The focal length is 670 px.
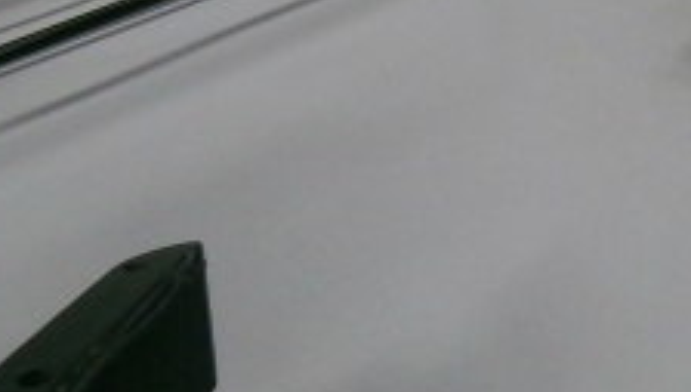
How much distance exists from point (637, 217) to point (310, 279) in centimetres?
8.5

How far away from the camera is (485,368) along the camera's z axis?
0.464 ft

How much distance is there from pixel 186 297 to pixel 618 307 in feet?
0.349

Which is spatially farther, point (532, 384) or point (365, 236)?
point (365, 236)

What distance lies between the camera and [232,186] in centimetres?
17.4

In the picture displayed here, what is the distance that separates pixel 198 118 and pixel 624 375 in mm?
127

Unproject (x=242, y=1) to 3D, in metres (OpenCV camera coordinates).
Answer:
(-0.032, -0.062, 0.222)

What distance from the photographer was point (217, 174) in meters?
0.176

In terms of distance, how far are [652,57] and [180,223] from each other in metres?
0.152

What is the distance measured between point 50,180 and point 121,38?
5.6 cm

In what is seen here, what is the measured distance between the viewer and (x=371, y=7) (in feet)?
0.727

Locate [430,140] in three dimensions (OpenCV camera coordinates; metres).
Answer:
(0.024, -0.015, 0.184)

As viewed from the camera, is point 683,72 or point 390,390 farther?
point 683,72

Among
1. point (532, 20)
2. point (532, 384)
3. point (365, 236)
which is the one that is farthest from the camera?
point (532, 20)

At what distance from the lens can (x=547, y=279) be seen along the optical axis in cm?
15.6

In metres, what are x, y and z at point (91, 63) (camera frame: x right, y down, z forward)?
(-0.072, -0.038, 0.203)

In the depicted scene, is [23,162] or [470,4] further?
[470,4]

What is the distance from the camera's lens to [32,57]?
0.671ft

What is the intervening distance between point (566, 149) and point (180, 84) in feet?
0.362

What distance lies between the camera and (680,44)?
21.1 centimetres

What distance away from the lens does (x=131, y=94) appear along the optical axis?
0.640 ft

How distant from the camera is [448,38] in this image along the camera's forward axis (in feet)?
0.694

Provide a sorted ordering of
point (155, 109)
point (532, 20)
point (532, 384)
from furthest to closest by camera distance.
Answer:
point (532, 20) → point (155, 109) → point (532, 384)
